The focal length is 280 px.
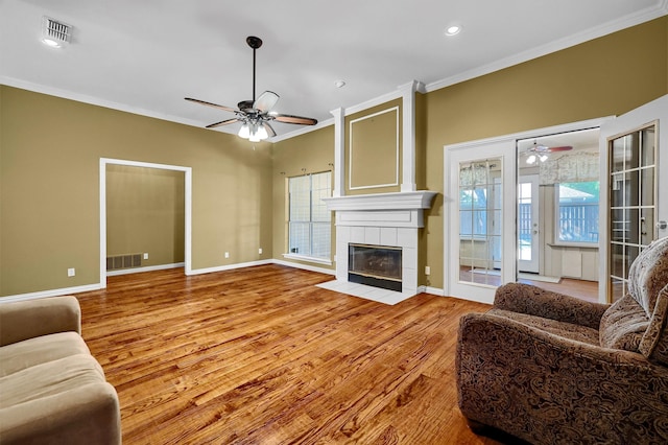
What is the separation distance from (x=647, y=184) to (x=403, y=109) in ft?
9.14

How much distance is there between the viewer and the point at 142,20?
272 centimetres

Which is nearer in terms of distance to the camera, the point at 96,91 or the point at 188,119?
the point at 96,91

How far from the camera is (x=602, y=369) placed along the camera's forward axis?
109 cm

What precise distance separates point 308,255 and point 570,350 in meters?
5.26

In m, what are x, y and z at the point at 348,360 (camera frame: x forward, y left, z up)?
(2.23, -0.11, -1.11)

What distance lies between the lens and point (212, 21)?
2740 millimetres

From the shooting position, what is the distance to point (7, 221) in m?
3.79

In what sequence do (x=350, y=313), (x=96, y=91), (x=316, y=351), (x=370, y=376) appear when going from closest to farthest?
(x=370, y=376), (x=316, y=351), (x=350, y=313), (x=96, y=91)

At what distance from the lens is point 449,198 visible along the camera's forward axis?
13.0 feet

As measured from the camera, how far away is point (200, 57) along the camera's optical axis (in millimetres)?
3379

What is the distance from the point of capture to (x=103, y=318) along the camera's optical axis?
10.5 feet

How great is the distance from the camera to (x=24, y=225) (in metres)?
3.89

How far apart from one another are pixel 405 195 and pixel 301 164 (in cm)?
286

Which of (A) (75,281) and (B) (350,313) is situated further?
(A) (75,281)

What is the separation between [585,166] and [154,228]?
8902 mm

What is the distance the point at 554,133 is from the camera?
318 cm

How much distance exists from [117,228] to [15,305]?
4931 mm

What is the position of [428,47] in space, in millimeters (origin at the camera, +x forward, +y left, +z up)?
(3184, -1078, 1994)

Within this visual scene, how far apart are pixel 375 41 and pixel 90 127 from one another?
453cm

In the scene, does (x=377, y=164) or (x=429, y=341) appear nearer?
(x=429, y=341)

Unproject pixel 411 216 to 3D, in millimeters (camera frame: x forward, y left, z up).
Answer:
(4117, -1147, 85)

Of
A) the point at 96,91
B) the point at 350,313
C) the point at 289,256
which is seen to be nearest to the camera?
the point at 350,313
